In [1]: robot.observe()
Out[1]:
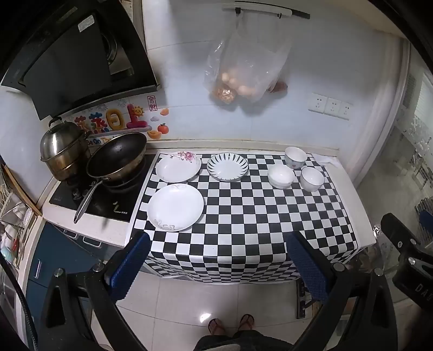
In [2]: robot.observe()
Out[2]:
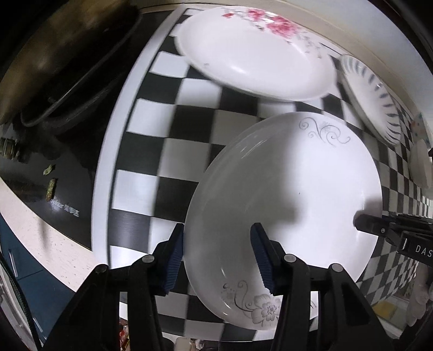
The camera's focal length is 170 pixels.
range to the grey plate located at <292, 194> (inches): 5
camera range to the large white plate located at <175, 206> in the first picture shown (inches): 21
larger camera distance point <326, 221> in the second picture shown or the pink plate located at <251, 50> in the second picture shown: pink plate located at <251, 50> in the second picture shown
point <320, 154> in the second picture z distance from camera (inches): 5
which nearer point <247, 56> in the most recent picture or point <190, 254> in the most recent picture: point <190, 254> in the most recent picture
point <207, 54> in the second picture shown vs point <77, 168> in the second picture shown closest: point <77, 168> in the second picture shown
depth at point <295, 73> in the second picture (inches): 6
